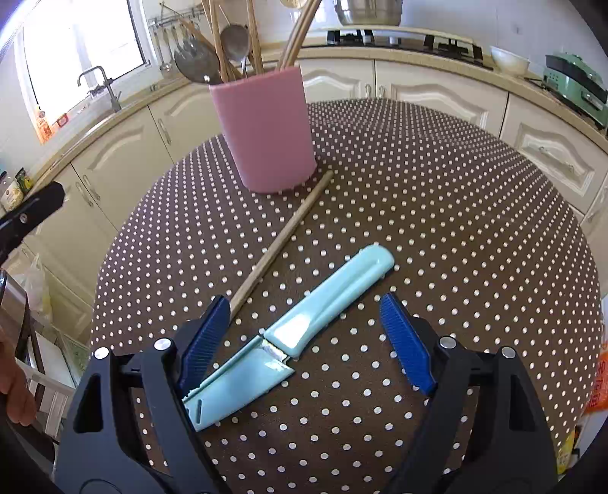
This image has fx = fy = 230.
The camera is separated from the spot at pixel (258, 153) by 0.198 meters.
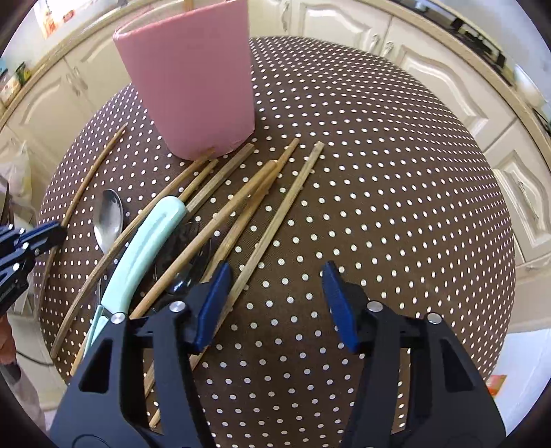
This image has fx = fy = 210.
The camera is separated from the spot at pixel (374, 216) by 0.156 meters.
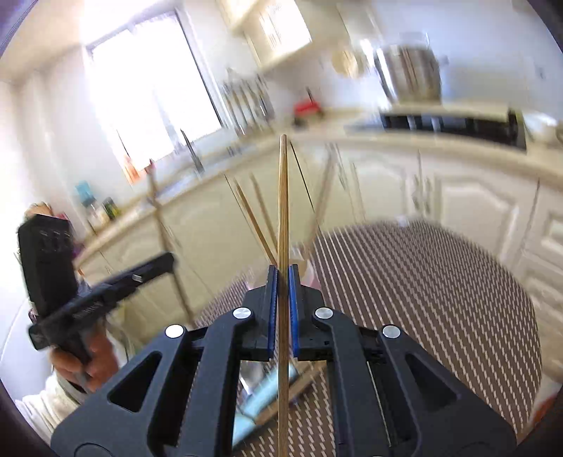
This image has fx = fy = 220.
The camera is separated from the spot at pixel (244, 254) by 1.328 meters.
